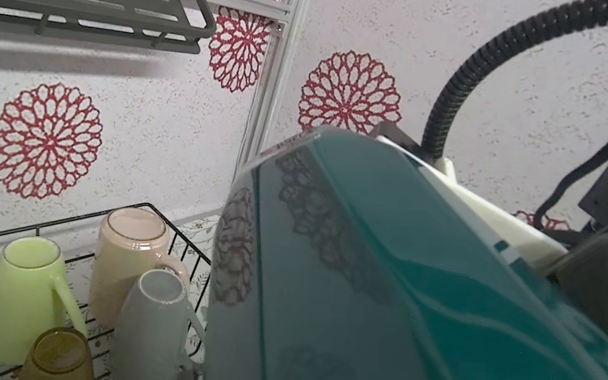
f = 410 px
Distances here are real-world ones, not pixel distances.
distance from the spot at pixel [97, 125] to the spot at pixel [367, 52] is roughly 495 millimetres
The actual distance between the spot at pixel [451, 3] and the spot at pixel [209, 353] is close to 732 millimetres.
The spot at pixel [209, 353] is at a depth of 81 millimetres.
